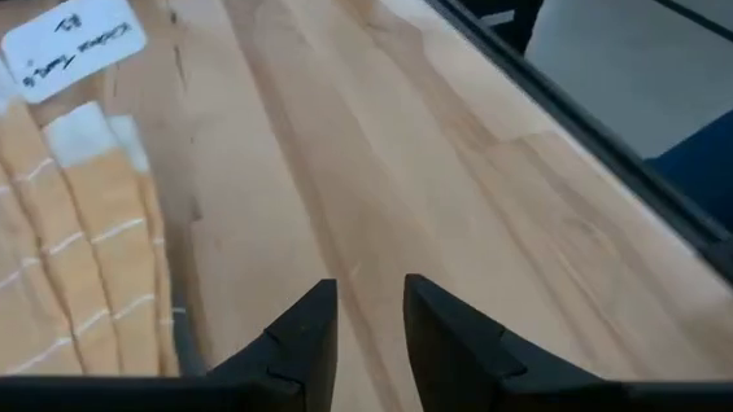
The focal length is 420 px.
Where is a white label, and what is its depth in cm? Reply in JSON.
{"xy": [75, 42], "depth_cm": 15.4}
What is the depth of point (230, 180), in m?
0.20
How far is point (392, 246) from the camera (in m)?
0.17
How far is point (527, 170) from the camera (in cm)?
20.0
